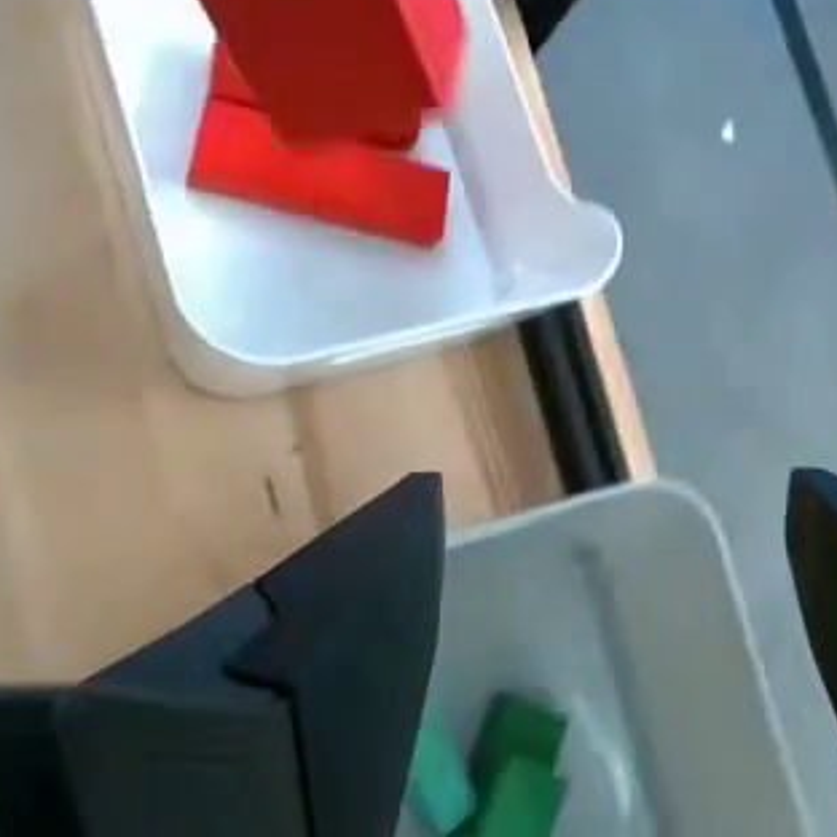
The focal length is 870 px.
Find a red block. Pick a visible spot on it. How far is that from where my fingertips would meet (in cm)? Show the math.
Where the fingertips would meet: at (630, 503), depth ≈ 10.9 cm
Red block: at (347, 183), depth ≈ 32.1 cm
Ahead = object depth - fingertip depth = 32.1 - 10.9 = 21.2 cm
Right of the fingertips ≈ -8.4 cm
Down from the fingertips ≈ -8.2 cm
Total distance = √(ahead² + right² + down²) = √(21.2² + (-8.4)² + (-8.2)²) = 24.2 cm
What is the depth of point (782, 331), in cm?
173.2
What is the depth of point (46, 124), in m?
0.288
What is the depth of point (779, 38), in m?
1.956
